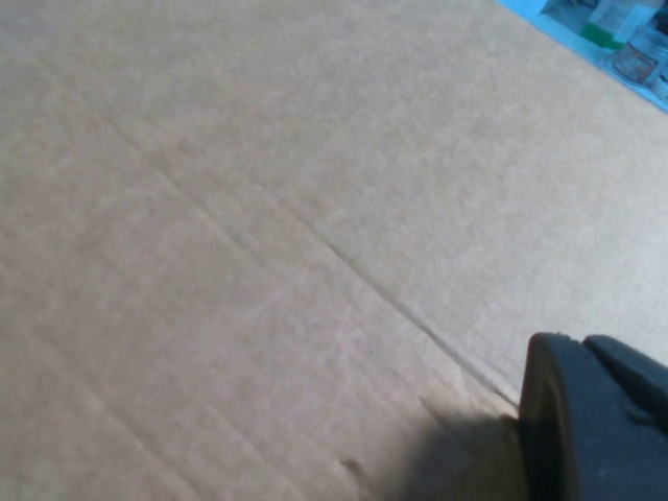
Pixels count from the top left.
How far back from point (613, 388) is point (507, 431) along the optical axis? Answer: Approx. 2.9 centimeters.
What's the depth to point (541, 418)? Answer: Approx. 10.3 centimeters.
Estimate the distance that separates point (612, 399) and point (577, 484). Answer: Approx. 2.6 centimeters.
Can you tell how far point (471, 459) is from the camera? Answer: Approx. 12.1 centimeters.
